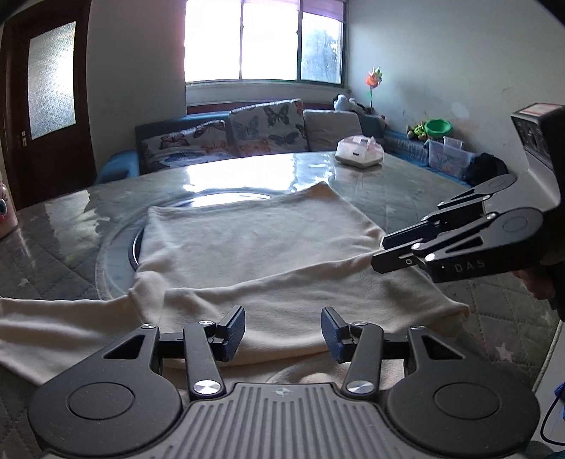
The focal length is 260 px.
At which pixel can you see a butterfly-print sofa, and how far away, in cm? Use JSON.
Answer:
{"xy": [247, 130], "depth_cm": 177.0}

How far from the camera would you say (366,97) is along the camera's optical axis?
2629mm

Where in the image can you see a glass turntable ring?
(226, 196)

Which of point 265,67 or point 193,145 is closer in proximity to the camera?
point 193,145

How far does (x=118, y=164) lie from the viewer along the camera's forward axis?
1161 millimetres

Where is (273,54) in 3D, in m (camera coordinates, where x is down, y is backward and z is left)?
(-2.185, -2.370, 0.114)

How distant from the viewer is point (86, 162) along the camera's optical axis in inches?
59.92

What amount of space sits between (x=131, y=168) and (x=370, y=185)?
1.20 meters

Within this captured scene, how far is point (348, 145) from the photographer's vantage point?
0.59 m

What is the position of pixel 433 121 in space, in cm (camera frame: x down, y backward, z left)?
(-114.5, -188.5, -135.1)

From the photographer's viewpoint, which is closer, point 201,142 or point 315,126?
point 201,142

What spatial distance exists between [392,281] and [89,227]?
41.6cm

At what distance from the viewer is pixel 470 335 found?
173mm

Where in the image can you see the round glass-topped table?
(405, 190)

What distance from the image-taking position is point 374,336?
0.09m

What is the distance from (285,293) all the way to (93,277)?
0.21m

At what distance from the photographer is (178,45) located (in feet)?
4.63

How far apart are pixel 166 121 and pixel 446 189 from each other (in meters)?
1.81

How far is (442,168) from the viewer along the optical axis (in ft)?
5.98

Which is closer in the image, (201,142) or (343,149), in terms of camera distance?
(343,149)

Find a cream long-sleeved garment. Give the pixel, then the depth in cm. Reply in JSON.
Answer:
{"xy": [247, 240], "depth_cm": 29.6}
